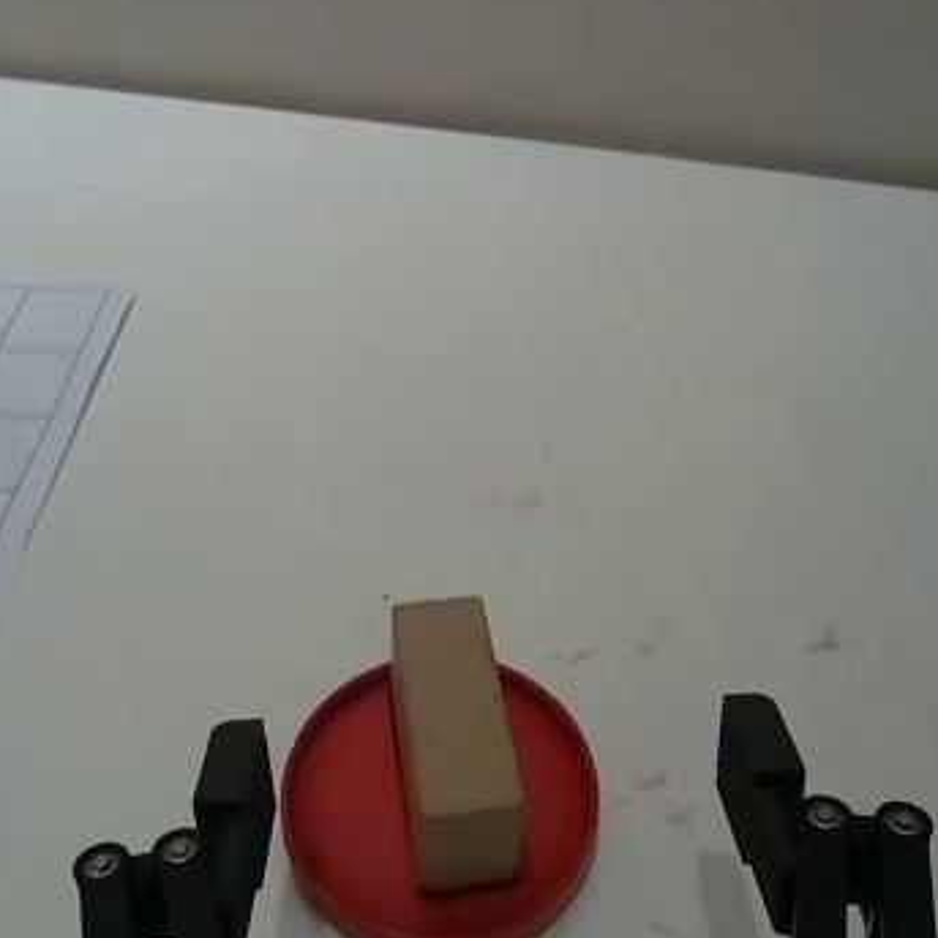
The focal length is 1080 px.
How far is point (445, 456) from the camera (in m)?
0.316
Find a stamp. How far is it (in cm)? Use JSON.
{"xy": [448, 732], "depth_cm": 21.9}
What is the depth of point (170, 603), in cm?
28.2
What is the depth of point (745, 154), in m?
0.414
